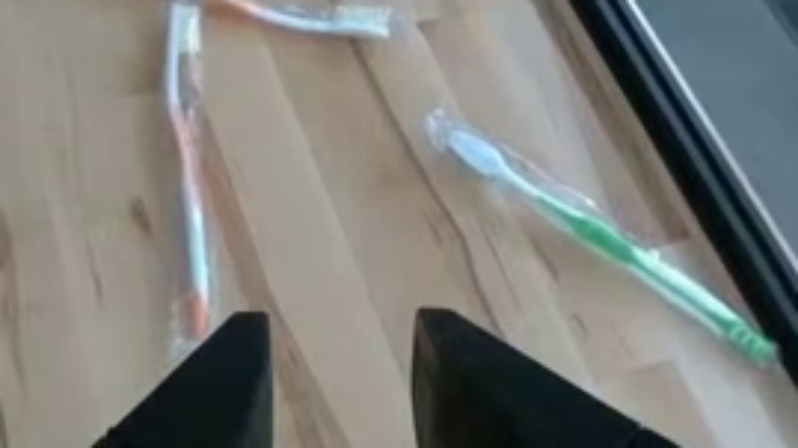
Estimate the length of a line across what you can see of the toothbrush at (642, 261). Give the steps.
Actual size ~ 20.1 cm
Endpoints: (428, 116), (774, 351)
Size in the image = sqrt((774 - 428)**2 + (351 - 116)**2) = 418 px
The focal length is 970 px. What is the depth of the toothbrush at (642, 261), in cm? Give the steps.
Distance = focal length * actual size / size in the image = 970 * 20.1 / 418 = 46.6 cm
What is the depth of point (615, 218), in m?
0.494
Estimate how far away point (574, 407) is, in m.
0.082
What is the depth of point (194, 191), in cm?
46.4
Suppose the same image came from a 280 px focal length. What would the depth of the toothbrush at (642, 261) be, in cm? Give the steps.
Distance = focal length * actual size / size in the image = 280 * 20.1 / 418 = 13.5 cm
